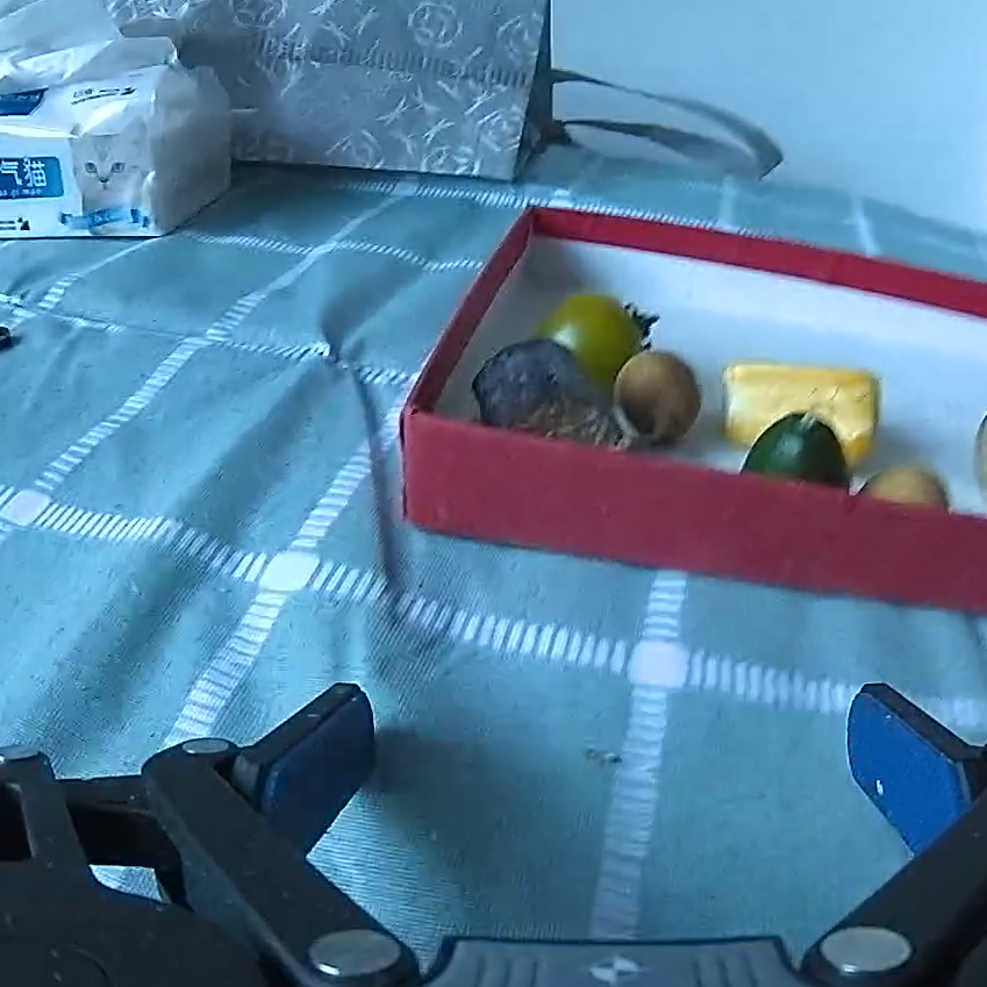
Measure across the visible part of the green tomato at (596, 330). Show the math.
Real size ≈ 2.8 cm
Opposite edges: (561, 304), (631, 357)
Size in the image = √((631 − 561)² + (357 − 304)²) = 88 px
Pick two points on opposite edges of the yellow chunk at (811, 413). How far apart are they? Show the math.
Real size ≈ 4.7 cm
Opposite edges: (726, 407), (877, 419)
Size in the image = √((877 − 726)² + (419 − 407)²) = 151 px
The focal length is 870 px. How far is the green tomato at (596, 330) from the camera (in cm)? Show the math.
Depth = focal length × real size / size in the image = 870 × 2.8 / 88 = 27.7 cm
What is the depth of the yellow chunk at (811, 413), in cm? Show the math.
Depth = focal length × real size / size in the image = 870 × 4.7 / 151 = 27.1 cm
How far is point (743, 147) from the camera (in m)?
0.573
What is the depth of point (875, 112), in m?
0.688
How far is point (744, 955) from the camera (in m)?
0.060
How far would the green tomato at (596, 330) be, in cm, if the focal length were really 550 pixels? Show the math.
Depth = focal length × real size / size in the image = 550 × 2.8 / 88 = 17.5 cm
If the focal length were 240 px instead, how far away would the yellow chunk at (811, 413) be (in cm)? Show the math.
Depth = focal length × real size / size in the image = 240 × 4.7 / 151 = 7.5 cm
